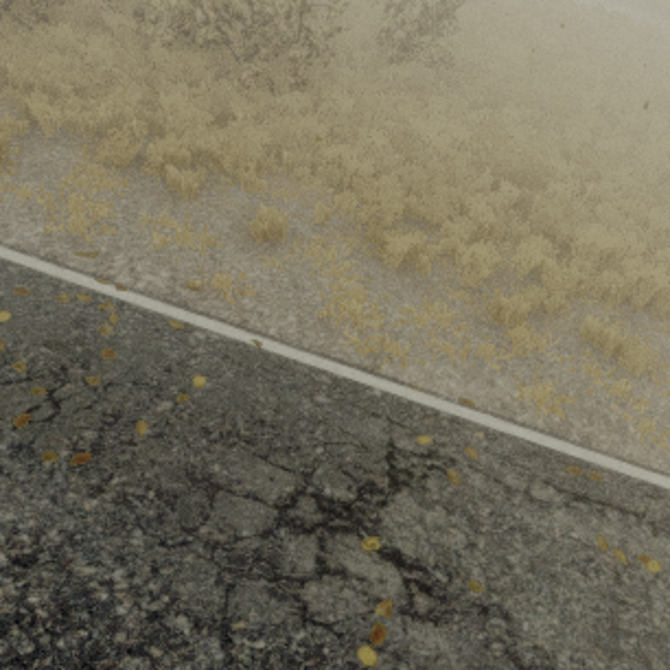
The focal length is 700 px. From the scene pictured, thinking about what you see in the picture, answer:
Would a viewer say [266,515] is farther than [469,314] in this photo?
No

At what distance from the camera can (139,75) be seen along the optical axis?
38.2 ft

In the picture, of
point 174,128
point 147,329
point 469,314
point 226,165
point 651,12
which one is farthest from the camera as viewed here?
point 651,12

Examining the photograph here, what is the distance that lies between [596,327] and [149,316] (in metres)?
5.07

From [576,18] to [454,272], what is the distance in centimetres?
1314

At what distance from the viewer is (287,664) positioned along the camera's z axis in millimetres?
4838

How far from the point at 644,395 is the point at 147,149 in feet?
22.9

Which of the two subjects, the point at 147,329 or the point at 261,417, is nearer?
the point at 261,417

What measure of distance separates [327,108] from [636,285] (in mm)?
5762

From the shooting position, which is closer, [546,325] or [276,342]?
[276,342]

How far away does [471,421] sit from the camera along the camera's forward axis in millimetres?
6853

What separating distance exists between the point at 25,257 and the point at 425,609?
540 cm

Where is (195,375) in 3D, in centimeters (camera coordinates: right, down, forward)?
(-122, 36, 677)

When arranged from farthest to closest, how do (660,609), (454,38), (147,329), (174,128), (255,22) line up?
(454,38) → (255,22) → (174,128) → (147,329) → (660,609)

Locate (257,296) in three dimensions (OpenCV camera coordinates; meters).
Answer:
(-0.81, -0.44, 8.10)

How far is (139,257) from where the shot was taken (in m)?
8.32

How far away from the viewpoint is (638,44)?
18156mm

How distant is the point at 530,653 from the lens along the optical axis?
5.04 meters

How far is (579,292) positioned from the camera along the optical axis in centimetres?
904

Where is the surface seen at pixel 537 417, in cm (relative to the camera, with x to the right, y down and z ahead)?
(216, 86, 719)

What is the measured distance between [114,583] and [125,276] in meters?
3.73

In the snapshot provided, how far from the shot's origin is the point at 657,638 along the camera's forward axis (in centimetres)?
524

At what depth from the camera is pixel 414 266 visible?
9015 mm
